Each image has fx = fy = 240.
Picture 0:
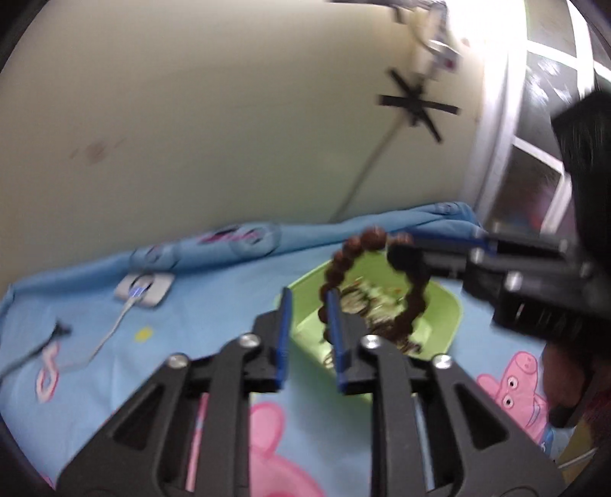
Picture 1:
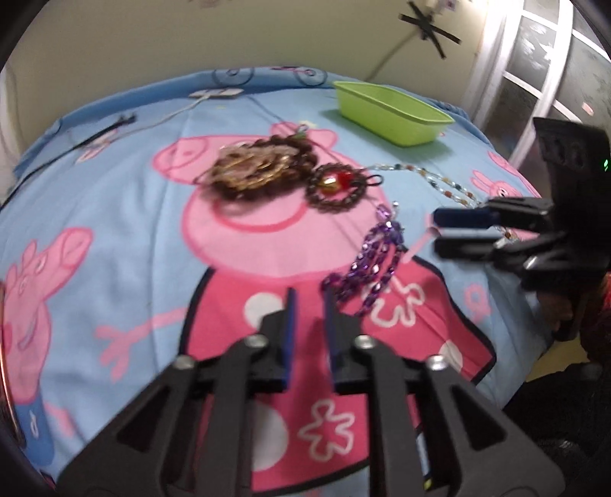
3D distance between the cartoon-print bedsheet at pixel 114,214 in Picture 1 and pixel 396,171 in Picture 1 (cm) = 28.5
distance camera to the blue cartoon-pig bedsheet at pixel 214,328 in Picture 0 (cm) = 25.7
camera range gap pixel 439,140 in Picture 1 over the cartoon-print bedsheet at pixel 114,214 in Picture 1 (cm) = 20.8
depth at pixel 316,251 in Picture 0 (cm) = 36.8
